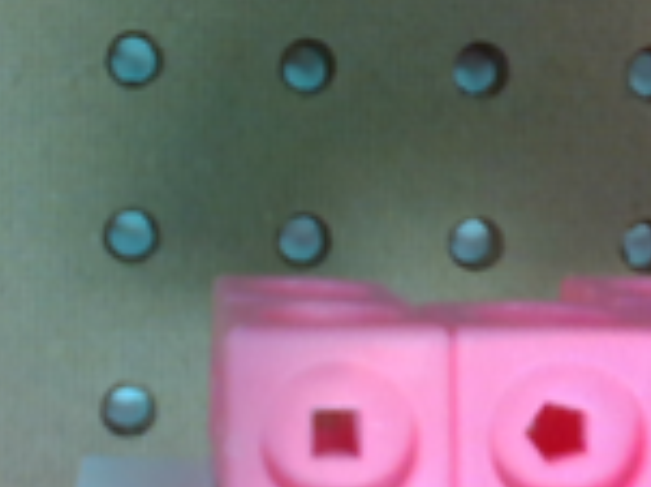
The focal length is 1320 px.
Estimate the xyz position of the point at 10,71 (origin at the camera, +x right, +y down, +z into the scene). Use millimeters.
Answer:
(-45, -24, 184)

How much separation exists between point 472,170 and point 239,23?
40mm

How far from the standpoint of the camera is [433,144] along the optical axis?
0.20 m

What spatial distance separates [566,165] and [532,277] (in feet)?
0.06

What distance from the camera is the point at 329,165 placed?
0.633ft

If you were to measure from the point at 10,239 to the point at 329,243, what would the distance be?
4.6 cm

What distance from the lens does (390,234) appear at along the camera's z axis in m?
0.20

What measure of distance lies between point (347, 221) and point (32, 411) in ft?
0.17

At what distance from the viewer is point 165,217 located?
0.19 metres

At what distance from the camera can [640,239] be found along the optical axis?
0.20 m

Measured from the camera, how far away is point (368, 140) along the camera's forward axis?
0.635 feet

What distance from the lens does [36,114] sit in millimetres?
185

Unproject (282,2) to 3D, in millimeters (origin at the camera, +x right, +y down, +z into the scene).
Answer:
(-6, -35, 189)

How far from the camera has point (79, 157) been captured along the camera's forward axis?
0.19 metres

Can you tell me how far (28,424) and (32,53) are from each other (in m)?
0.05

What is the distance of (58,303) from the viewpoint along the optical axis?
0.617 feet

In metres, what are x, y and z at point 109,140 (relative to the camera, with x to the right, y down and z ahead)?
(-0.031, -0.015, 0.187)

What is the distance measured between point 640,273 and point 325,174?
49mm
